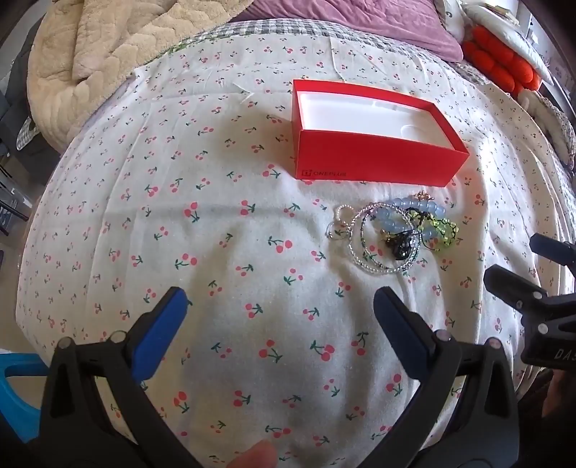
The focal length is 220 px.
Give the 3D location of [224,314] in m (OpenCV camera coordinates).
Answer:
(-0.038, 0.061, 0.143)

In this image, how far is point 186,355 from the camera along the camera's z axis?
0.128 meters

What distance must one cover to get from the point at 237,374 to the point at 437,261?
0.192 m

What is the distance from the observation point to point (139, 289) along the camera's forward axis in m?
0.152

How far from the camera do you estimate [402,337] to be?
7.2 cm

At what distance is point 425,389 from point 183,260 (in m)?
0.171

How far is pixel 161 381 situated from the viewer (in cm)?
11.8

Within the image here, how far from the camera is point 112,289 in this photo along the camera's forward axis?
0.151 m

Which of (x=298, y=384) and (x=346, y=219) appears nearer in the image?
(x=298, y=384)

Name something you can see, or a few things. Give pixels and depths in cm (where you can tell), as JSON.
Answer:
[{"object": "open red box", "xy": [374, 158], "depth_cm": 17.3}, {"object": "floor", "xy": [10, 255]}, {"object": "beige blanket", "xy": [100, 54]}]

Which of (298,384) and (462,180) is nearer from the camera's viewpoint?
(298,384)

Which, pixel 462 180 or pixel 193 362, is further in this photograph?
pixel 462 180

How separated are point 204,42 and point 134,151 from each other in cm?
27.8

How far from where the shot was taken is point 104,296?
148 mm

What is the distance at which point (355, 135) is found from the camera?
0.153 metres

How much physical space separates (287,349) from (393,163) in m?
0.177

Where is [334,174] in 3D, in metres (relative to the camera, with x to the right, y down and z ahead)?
(0.051, -0.048, 0.195)

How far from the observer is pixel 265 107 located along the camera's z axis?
238mm
